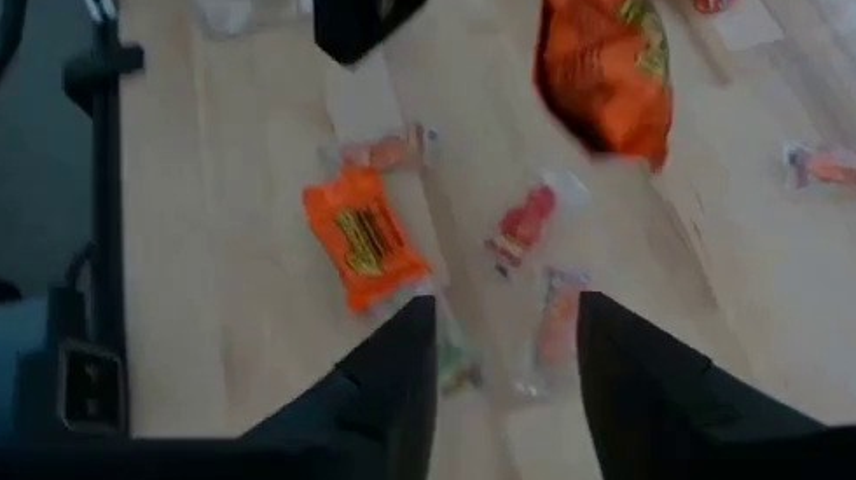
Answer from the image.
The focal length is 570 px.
**Determine the axial distance between the fingertips and the orange wrapper @ (600,75).
(A) 3.7 cm
(B) 5.6 cm**
B

**Does the end effector need a leftward or rightward shift to align with the orange wrapper @ (600,75)?
(A) left
(B) right**
B

**Up or down in my own frame, to aim at the orange wrapper @ (600,75)?
(A) up
(B) down**
A

